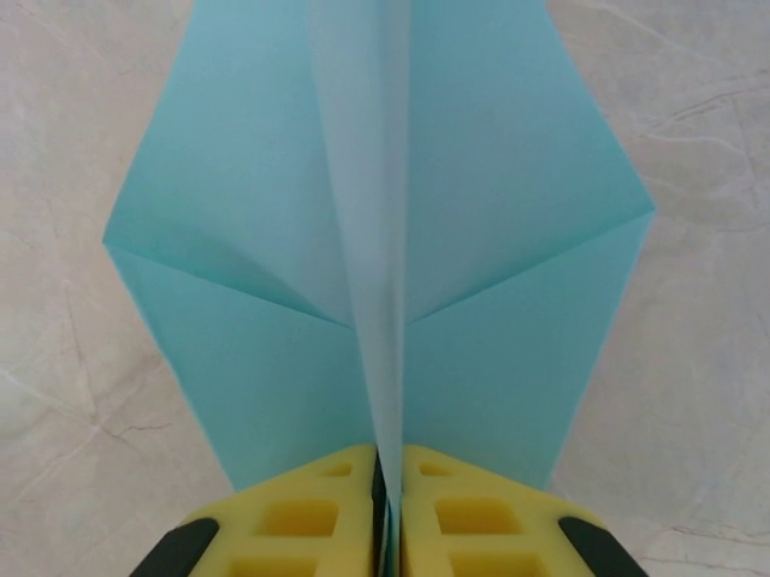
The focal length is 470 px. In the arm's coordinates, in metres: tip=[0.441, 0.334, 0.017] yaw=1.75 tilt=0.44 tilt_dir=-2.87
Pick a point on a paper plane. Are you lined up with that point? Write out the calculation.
Paper plane: pixel (385, 241)
Where the gripper would land: (387, 463)
Gap right in the picture ≈ 0.001 m
Gap up in the picture ≈ 0.045 m
Picture right, in the arm's axes = (cos(yaw), sin(yaw)) = (cos(1.75), sin(1.75)) = (-0.178, 0.984)
Picture up, in the arm's axes = (-sin(yaw), cos(yaw)) = (-0.984, -0.178)
Move = gap right * picture right + gap up * picture up = 0.001 * (-0.178, 0.984) + 0.045 * (-0.984, -0.178) = (-0.044, -0.007) m
New position = tip + move = (0.441, 0.334) + (-0.044, -0.007) = (0.397, 0.327) m
Length of the move = sqrt((-0.044)^2 + (-0.007)^2) = 0.045 m
Lined up (within 0.02 m)? 0.045 >= 0.02, so no
